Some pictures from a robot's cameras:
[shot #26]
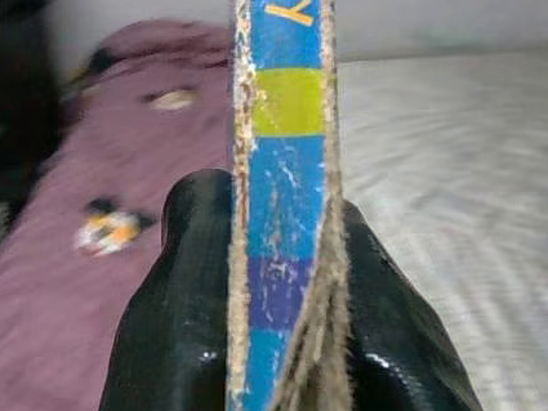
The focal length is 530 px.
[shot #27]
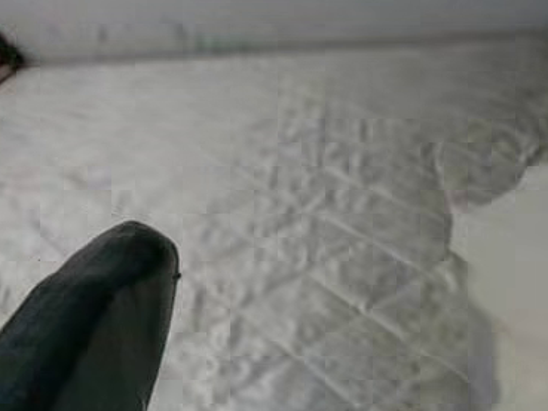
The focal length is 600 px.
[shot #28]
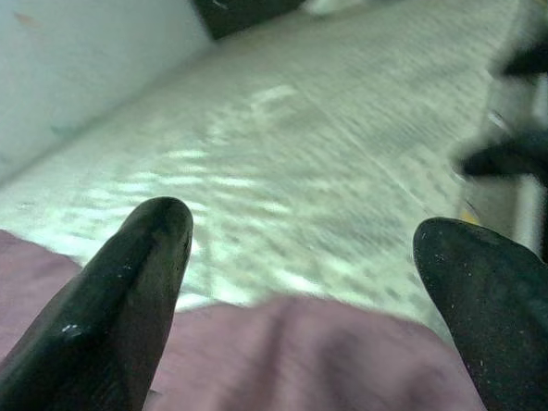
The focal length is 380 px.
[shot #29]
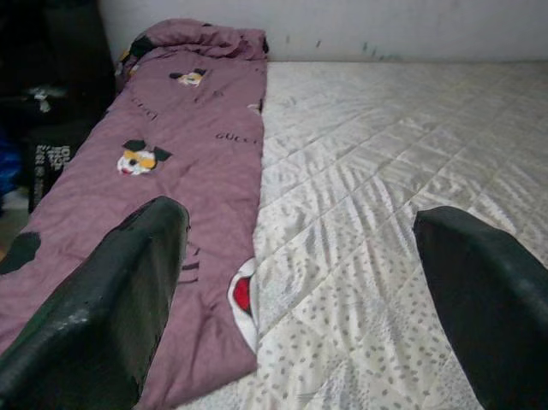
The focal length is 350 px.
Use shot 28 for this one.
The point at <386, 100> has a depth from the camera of 18 in.
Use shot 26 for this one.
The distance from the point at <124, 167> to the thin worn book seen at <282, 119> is 34 in.
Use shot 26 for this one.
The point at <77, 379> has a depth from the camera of 21 in.
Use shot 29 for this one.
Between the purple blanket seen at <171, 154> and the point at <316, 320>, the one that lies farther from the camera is the purple blanket seen at <171, 154>.
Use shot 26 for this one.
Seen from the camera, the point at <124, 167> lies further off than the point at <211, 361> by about 32 in.
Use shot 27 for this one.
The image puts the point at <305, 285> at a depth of 27 in.
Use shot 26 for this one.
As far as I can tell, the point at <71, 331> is 23 in from the camera.
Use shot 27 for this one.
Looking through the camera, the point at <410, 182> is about 34 in away.
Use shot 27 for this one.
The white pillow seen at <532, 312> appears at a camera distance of 18 in.
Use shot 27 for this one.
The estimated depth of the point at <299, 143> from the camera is 39 in.
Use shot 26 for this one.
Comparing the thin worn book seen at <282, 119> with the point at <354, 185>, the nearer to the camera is the thin worn book seen at <282, 119>.
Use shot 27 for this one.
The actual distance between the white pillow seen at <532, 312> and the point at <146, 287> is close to 17 in.
